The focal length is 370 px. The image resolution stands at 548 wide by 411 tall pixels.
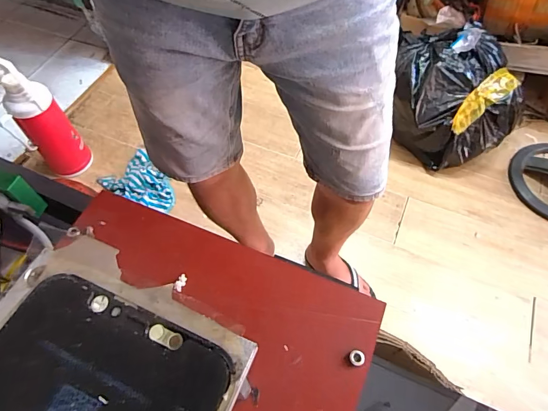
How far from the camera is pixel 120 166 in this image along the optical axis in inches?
52.23

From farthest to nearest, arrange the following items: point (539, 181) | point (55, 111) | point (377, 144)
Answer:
point (539, 181) → point (55, 111) → point (377, 144)

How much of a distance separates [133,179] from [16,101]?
1.260ft

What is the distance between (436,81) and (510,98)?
24.4cm

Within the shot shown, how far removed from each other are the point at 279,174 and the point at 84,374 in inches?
46.79

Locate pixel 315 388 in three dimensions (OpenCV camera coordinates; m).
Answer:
(0.017, 0.074, 0.152)

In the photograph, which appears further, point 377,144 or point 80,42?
point 80,42

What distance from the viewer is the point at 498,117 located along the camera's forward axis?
118.4 cm

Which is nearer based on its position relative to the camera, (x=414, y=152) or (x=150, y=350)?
(x=150, y=350)

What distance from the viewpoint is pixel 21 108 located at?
1.04 m

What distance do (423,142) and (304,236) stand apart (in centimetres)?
49.9

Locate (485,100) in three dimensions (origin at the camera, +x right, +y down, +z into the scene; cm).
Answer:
(65.2, -32.5, 115.9)

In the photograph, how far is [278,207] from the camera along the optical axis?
4.046 feet

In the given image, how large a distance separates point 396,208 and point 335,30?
34.11 inches

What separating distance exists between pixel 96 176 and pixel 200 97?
0.94 m

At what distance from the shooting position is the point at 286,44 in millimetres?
440

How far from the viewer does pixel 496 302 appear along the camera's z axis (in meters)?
1.05

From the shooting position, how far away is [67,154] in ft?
3.82

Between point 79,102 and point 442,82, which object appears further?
point 79,102

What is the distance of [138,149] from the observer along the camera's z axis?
131.4cm

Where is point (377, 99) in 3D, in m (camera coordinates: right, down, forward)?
(0.141, -0.146, 0.513)

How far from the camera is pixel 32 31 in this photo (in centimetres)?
179.0

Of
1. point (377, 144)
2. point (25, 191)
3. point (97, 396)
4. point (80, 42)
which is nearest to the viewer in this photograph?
point (97, 396)
